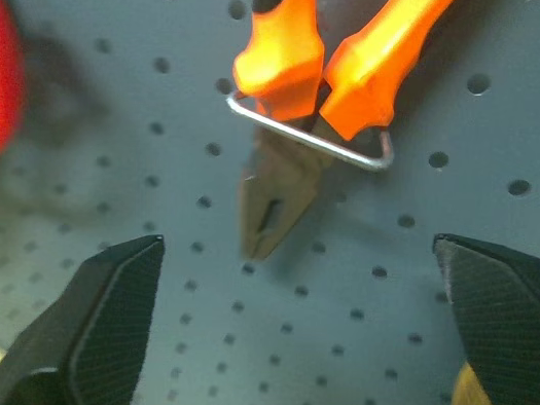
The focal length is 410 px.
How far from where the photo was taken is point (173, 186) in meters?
0.175

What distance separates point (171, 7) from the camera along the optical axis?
137 millimetres

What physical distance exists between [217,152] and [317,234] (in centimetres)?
5.3

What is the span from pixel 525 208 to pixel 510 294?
79mm

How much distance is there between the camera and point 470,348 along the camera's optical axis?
90 millimetres

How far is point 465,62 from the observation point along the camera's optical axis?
0.402 feet

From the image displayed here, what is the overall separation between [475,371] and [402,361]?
0.356 feet

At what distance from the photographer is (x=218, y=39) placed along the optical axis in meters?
0.138

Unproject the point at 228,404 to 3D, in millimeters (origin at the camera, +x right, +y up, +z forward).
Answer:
(-25, -123, 243)

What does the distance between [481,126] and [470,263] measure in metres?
0.061

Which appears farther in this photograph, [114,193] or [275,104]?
[114,193]

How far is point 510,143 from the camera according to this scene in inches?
5.19

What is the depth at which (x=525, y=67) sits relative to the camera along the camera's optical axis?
0.394 ft

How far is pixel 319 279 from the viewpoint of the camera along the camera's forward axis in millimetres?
179

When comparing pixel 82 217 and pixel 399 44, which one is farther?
pixel 82 217

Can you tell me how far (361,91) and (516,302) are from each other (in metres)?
0.065

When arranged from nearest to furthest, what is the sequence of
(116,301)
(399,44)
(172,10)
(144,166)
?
(116,301)
(399,44)
(172,10)
(144,166)

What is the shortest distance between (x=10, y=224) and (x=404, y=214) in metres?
0.204

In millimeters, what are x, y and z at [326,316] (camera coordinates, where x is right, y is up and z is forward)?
(26, -53, 189)

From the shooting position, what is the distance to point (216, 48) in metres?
0.140

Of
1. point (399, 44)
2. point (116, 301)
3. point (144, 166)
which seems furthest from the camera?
point (144, 166)

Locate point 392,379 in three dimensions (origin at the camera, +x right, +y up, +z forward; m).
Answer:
(0.060, -0.086, 0.197)

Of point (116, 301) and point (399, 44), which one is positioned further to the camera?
point (399, 44)
